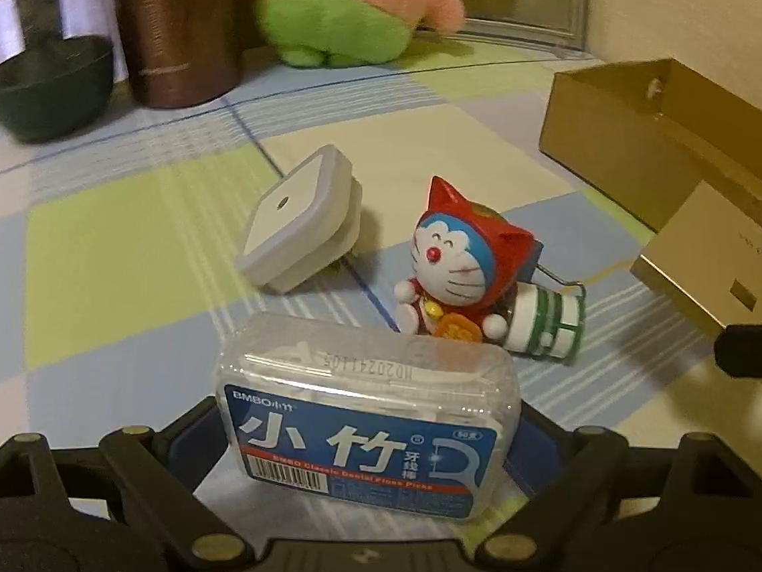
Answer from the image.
Planning a pinch grasp on the white square adapter: how wide is it in inches?
2.8 inches
In this picture, how far from the camera is the white square adapter in inches?
8.4 inches
I'm wondering how far the blue label at pixel x=366, y=420 is from the white square adapter at pixel x=298, y=215. Measure in inches.
4.5 inches
Estimate depth: the small green-and-white bottle. Measure in inches.
7.9 inches
